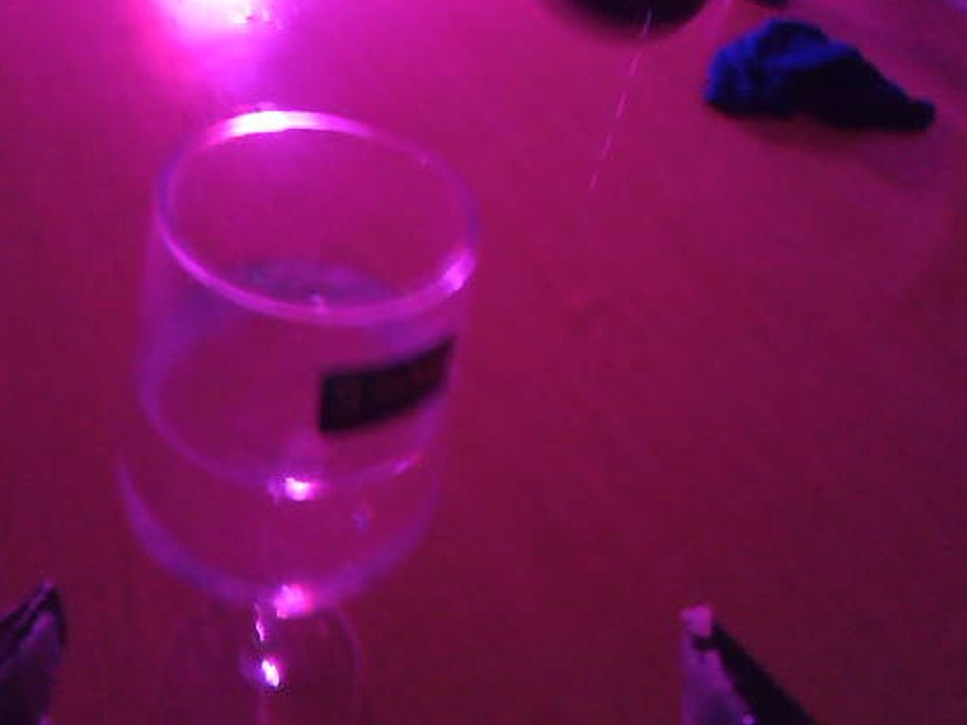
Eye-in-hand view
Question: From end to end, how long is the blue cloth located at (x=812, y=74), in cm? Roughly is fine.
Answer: 16

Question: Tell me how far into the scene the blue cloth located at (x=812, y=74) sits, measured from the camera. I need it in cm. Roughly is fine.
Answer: 68

